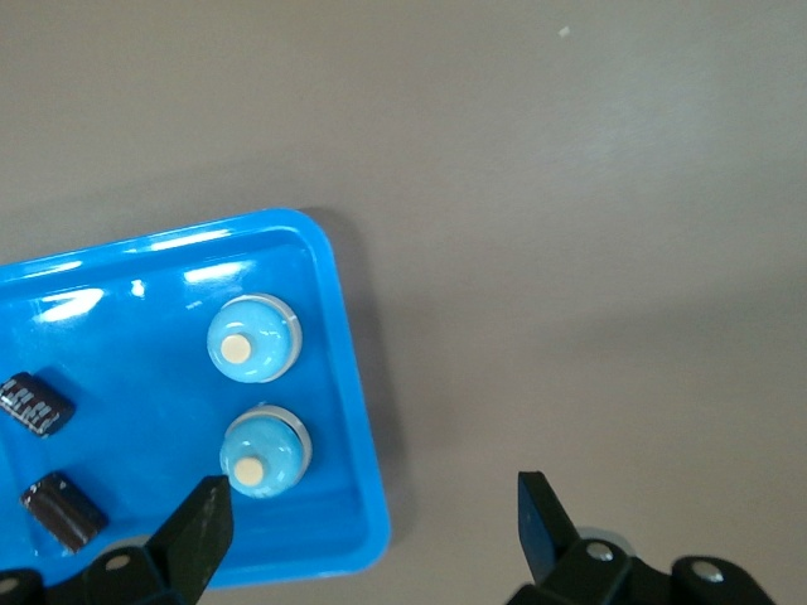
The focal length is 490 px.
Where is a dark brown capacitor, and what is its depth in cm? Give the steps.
Location: (54, 501)
Opposite edges: (36, 483), (91, 537)
Size in the image = √((91 - 36)² + (537 - 483)²) = 77 px
Actual size ≈ 5.7 cm
Depth = focal length · actual size / size in the image = 490 · 5.7 / 77 = 36.3 cm
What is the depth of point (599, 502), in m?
0.35
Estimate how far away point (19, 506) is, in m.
0.38
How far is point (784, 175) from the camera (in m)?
0.31
